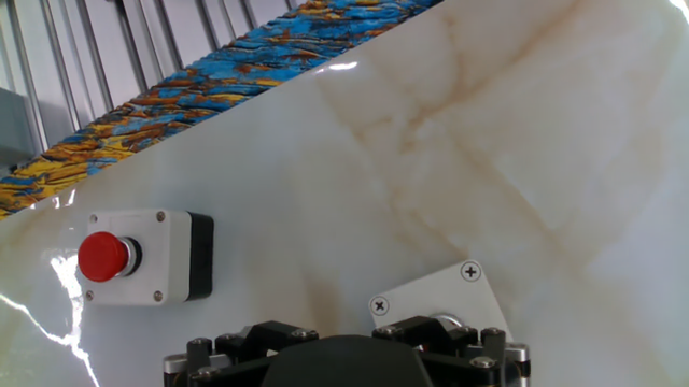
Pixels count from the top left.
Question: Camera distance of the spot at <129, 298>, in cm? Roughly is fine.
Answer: 36

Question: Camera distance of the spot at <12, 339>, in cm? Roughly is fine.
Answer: 46

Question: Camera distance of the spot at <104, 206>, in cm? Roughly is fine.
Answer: 46

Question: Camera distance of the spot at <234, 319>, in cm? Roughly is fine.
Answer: 42

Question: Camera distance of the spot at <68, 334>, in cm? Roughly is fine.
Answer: 45

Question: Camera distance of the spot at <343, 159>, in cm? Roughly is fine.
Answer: 41

